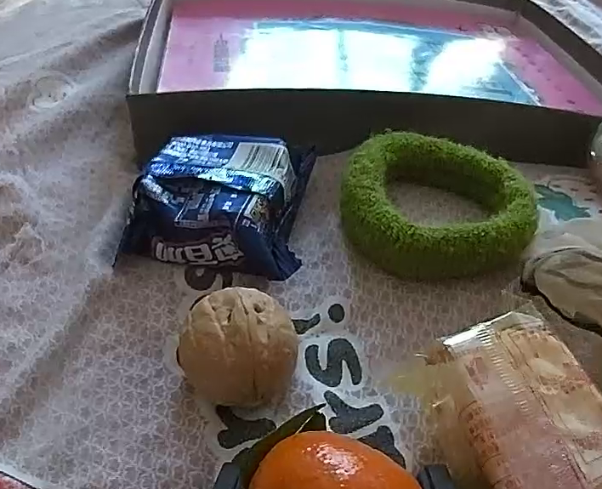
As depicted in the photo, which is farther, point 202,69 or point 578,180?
point 202,69

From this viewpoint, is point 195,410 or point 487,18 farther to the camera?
point 487,18

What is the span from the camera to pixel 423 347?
15.4cm

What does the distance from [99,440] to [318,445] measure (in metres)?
0.06

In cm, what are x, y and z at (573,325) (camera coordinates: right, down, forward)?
(8.1, 2.2, 14.1)

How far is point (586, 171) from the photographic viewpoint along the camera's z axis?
25.0cm

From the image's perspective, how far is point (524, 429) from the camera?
102 mm

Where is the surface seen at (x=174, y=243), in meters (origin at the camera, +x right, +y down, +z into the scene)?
(-0.042, -0.001, 0.173)

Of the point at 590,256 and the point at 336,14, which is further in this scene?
the point at 336,14

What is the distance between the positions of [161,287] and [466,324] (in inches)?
3.90

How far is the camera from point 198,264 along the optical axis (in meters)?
0.18

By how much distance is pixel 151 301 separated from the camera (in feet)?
0.54

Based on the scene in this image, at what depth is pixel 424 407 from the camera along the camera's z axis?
5.07 inches

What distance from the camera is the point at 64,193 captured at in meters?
0.20

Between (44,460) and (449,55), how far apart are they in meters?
0.33

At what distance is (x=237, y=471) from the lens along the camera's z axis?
0.10 metres

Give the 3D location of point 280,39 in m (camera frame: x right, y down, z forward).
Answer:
(-0.015, -0.135, 0.327)

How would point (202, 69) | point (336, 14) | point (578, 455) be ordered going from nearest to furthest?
point (578, 455) → point (202, 69) → point (336, 14)

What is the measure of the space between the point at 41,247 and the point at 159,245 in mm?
45

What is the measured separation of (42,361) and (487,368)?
0.407 feet

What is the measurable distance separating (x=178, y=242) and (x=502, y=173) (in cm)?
12.3

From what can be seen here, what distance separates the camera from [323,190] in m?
0.21

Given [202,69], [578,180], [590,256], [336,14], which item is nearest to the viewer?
[590,256]
